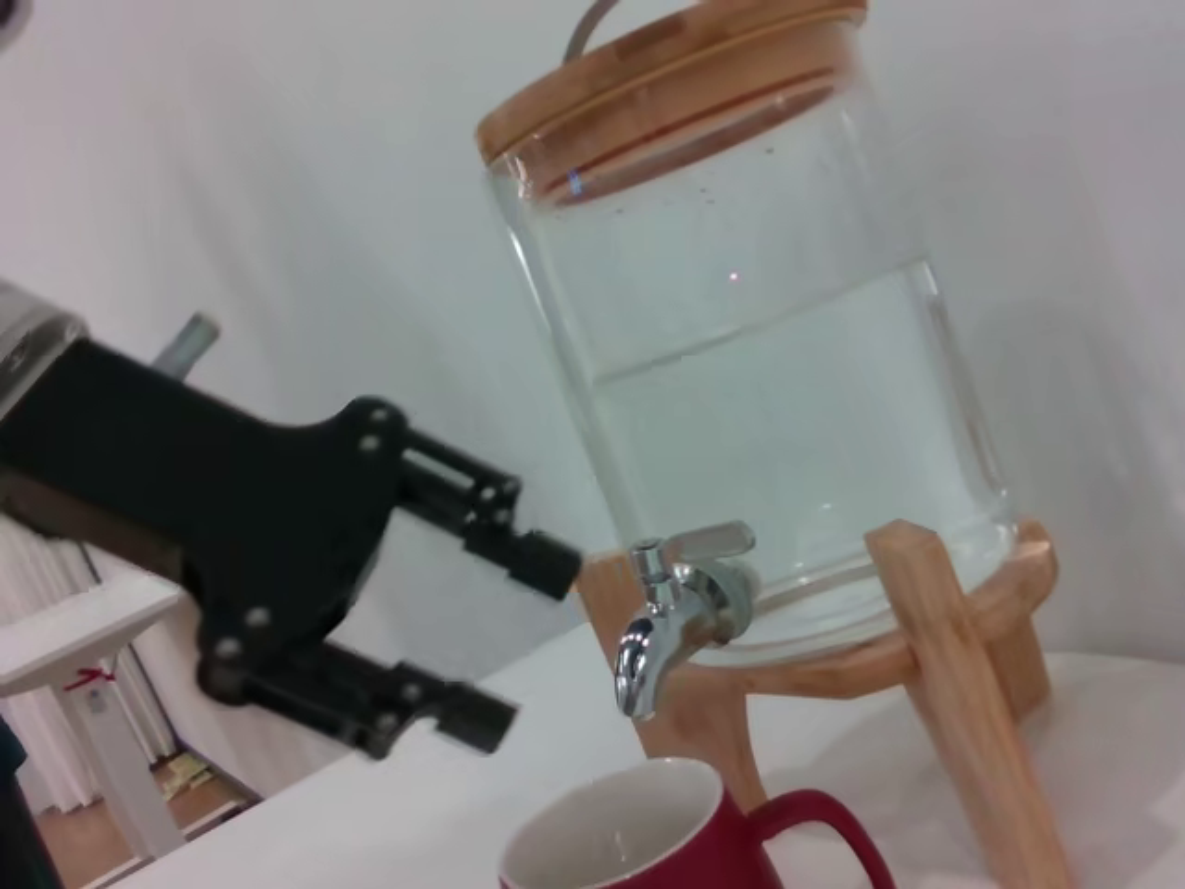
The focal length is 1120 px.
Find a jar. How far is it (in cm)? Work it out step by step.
Location: (710, 213)
Endpoints: (566, 385), (934, 278)
Span in the image = √((934 − 566)² + (385 − 278)²) = 383 px
Physical span ≈ 14.3 cm
Distance from the camera = focal length × physical span ÷ span in the image = 1120 × 14.3 ÷ 383 = 41.8 cm
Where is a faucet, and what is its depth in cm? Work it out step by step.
Location: (700, 593)
Endpoints: (637, 613), (747, 628)
Span in the image = √((747 − 637)² + (628 − 613)²) = 111 px
Physical span ≈ 4.3 cm
Distance from the camera = focal length × physical span ÷ span in the image = 1120 × 4.3 ÷ 111 = 43.4 cm
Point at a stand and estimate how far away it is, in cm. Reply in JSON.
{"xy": [965, 652], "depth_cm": 37.3}
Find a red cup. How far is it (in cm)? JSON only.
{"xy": [656, 825], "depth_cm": 42.7}
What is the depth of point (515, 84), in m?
0.791
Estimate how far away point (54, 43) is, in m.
1.542
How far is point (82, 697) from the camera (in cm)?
196.0
